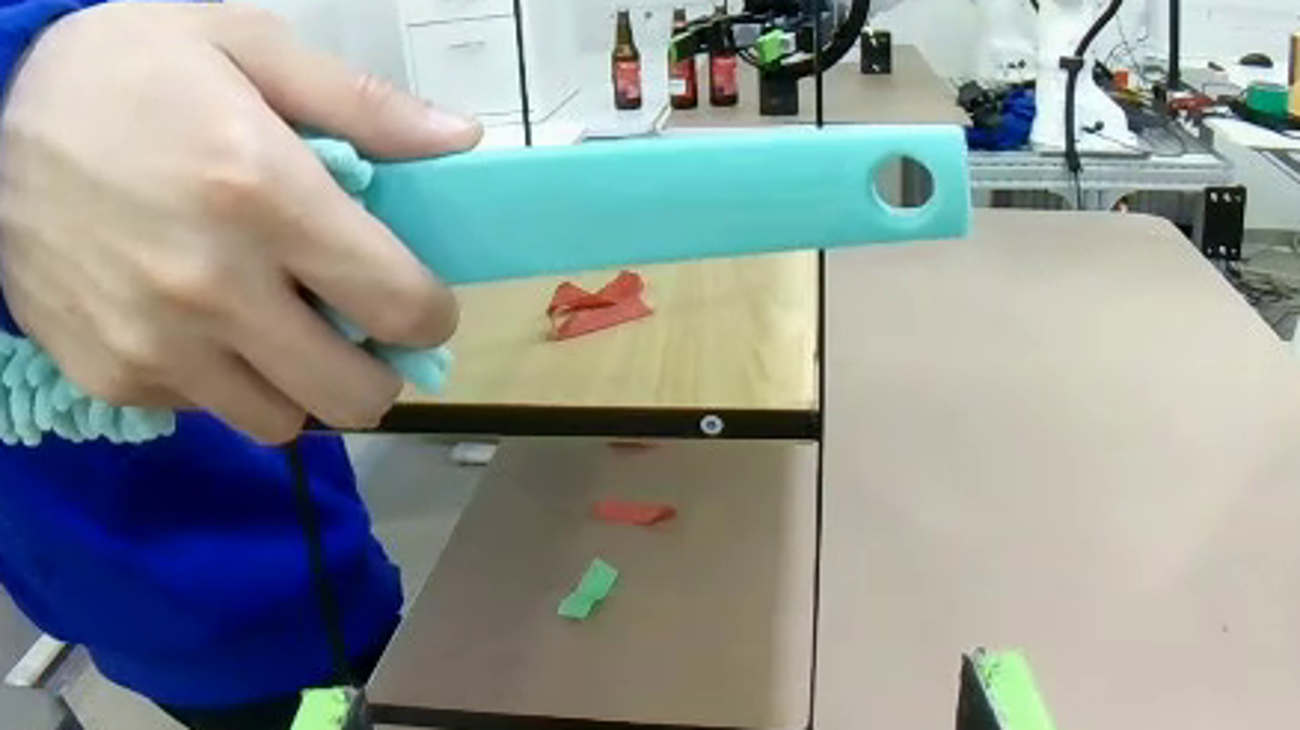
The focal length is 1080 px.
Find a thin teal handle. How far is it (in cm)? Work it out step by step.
Pixel: (716, 194)
Opposite edges: (661, 140), (672, 258)
Span in pixels = sqrt((672 - 661)^2 + (258 - 140)^2) = 119 px
True span: about 2.7 cm
Distance from the camera = focal length * true span / span in pixels = 1080 * 2.7 / 119 = 24.5 cm
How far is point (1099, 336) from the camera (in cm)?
78.0
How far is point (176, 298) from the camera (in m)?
0.213
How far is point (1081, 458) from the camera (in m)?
0.618
